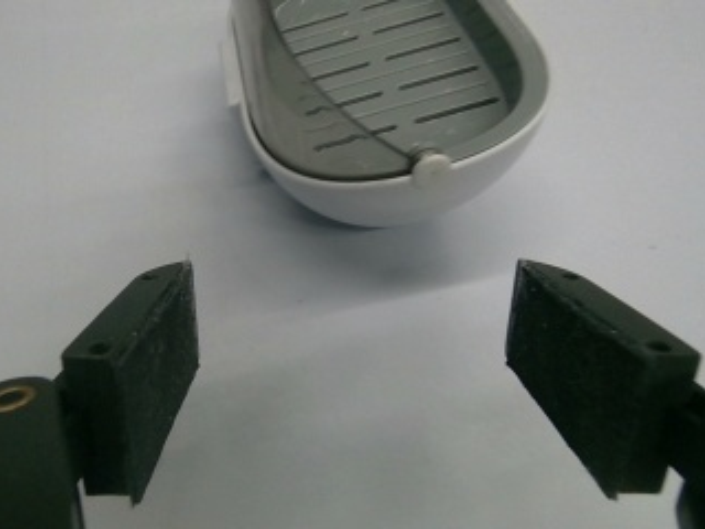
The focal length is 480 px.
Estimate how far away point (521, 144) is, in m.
0.123
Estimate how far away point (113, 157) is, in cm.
17.5
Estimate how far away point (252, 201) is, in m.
0.168
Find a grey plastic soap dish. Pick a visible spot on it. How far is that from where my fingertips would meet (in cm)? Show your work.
Where the fingertips would meet: pixel (345, 296), depth: about 11.4 cm
Grey plastic soap dish: pixel (386, 91), depth: about 15.7 cm
Forward = object depth - fingertip depth = 15.7 - 11.4 = 4.3 cm
Right of the fingertips: about 1.7 cm
Down from the fingertips: about -6.4 cm
Total distance = sqrt(forward^2 + right^2 + down^2) = sqrt(4.3^2 + 1.7^2 + (-6.4)^2) = 7.9 cm
